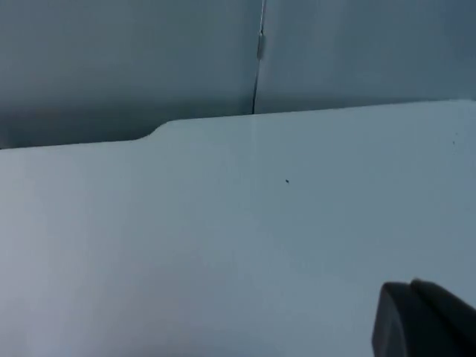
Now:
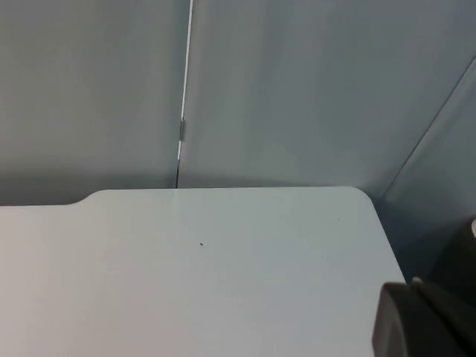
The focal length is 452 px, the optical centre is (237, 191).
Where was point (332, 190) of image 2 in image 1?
[443, 107]
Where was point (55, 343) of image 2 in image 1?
[136, 299]
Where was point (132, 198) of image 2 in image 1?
[204, 129]
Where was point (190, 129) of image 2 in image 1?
[270, 44]
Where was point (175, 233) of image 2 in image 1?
[254, 171]
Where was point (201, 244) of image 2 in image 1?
[285, 183]
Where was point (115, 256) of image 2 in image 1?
[191, 200]
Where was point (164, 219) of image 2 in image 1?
[241, 154]
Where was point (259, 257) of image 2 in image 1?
[354, 197]
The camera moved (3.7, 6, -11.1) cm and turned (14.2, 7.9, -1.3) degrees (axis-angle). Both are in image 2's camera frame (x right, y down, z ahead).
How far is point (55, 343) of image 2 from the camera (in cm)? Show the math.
In image 1: (136, 299)
Lens distortion: small
Corrected for the turn = (136, 299) rotated by (-14.2, -7.9, 1.3) degrees = (50, 433)
Parallax in y = 433 - 343 = 90 px
Pixels from centre = 433 - 191 = 242 px
Depth = (focal length * move down - pixels from centre * move ahead) / parallax = (452 * 6 - 242 * (-11.1)) / 90 = (2712 - (-2686.2)) / 90 = 5398.2 / 90 = 60.0 cm
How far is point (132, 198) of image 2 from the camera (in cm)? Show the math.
In image 1: (204, 129)
Lens distortion: small
Corrected for the turn = (204, 129) rotated by (-14.2, -7.9, 1.3) degrees = (140, 240)
Parallax in y = 240 - 198 = 42 px
Pixels from centre = 240 - 191 = 49 px
Depth = (focal length * move down - pixels from centre * move ahead) / parallax = (452 * 6 - 49 * (-11.1)) / 42 = (2712 - (-543.9)) / 42 = 3255.9 / 42 = 77.5 cm
